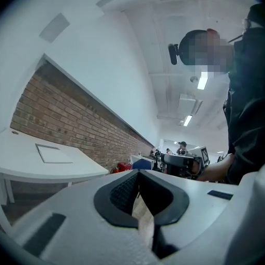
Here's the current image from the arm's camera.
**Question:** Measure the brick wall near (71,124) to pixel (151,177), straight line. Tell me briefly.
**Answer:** The straight-line distance between the brick wall near (71,124) and pixel (151,177) is 1.039 metres.

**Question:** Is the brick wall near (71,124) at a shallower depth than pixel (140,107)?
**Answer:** yes

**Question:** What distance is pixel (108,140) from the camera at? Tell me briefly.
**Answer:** The distance from the camera to pixel (108,140) is 1.385 metres.

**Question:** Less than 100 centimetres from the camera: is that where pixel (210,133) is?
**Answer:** no

